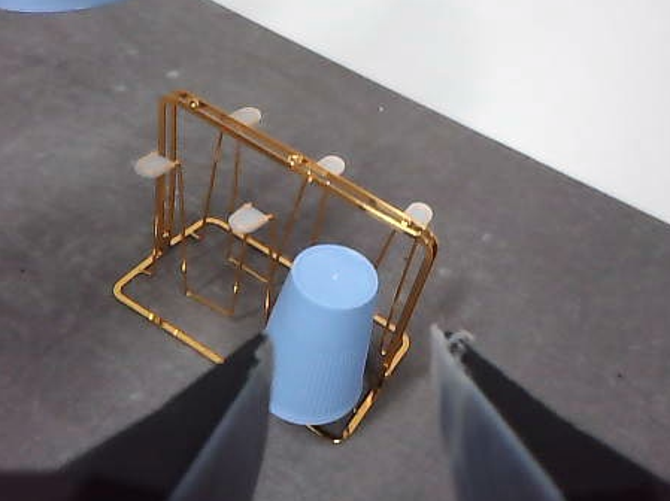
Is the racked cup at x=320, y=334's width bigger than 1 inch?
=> Yes
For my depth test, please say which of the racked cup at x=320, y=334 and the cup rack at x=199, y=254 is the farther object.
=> cup rack
